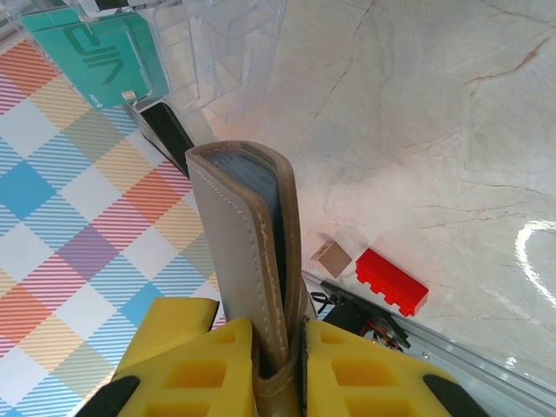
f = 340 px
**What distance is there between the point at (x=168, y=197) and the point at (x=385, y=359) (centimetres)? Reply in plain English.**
Approximately 73.4 cm.

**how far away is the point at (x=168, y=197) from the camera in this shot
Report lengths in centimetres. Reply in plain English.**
Roughly 75.3 cm.

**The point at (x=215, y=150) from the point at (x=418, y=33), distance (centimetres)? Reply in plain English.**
Around 8.4 cm.

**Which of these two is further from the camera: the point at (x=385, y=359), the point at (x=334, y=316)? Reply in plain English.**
It's the point at (x=334, y=316).

